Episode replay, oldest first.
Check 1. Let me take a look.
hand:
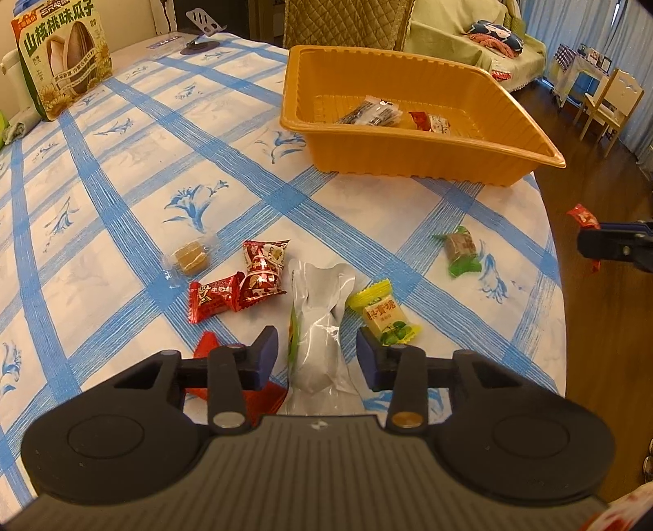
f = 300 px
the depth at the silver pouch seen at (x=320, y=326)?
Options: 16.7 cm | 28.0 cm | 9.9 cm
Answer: 16.7 cm
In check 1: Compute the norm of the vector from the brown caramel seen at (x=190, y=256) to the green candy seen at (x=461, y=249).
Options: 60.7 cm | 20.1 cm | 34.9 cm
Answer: 20.1 cm
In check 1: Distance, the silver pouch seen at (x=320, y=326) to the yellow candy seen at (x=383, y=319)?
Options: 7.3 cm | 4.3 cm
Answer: 4.3 cm
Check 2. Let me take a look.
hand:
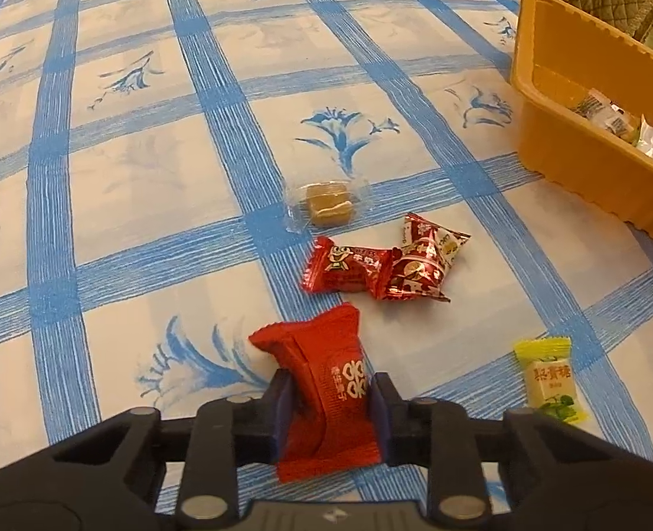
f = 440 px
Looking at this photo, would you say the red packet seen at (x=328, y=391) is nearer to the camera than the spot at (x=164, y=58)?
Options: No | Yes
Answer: Yes
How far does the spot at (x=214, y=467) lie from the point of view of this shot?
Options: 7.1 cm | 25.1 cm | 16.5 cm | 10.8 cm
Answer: 7.1 cm
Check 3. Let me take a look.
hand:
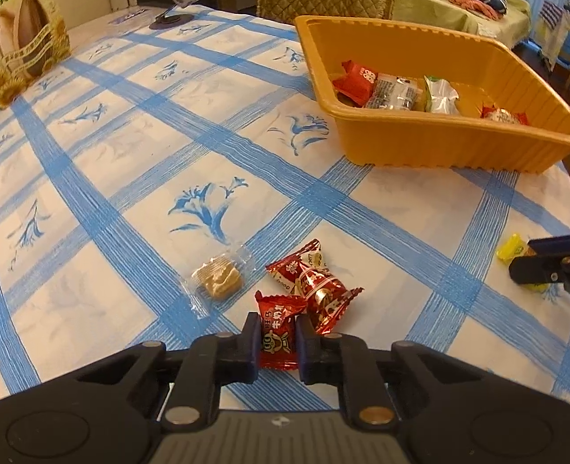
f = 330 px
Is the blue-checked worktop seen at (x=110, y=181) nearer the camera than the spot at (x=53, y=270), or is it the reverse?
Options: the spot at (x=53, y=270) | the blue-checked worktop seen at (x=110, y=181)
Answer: the spot at (x=53, y=270)
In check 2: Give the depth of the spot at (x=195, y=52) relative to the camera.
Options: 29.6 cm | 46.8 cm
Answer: 29.6 cm
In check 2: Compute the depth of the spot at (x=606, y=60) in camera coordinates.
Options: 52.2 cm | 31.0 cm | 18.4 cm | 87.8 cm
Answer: 31.0 cm
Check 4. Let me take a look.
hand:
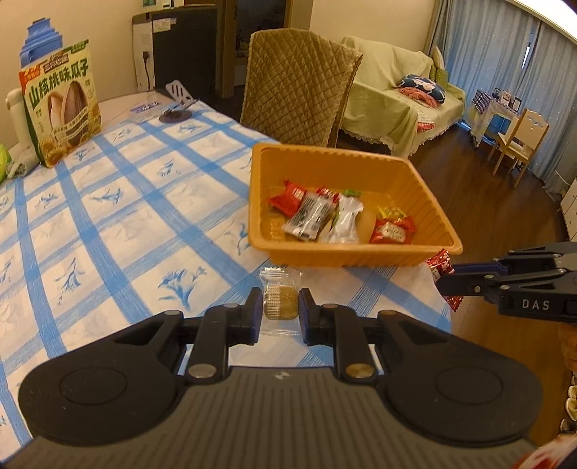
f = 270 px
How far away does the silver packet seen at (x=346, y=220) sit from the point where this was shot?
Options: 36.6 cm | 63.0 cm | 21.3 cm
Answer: 36.6 cm
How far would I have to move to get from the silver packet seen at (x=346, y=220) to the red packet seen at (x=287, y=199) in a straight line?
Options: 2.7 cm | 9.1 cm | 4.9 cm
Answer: 9.1 cm
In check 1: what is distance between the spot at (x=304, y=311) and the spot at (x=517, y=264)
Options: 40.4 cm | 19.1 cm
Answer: 19.1 cm
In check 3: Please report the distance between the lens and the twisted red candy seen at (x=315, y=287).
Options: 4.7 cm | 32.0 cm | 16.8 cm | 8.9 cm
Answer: 16.8 cm
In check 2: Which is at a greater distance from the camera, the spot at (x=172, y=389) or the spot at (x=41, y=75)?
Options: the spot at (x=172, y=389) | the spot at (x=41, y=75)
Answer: the spot at (x=41, y=75)
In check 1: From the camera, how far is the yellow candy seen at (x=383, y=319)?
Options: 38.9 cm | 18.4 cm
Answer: 18.4 cm
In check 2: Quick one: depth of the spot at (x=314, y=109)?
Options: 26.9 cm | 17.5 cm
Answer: 26.9 cm
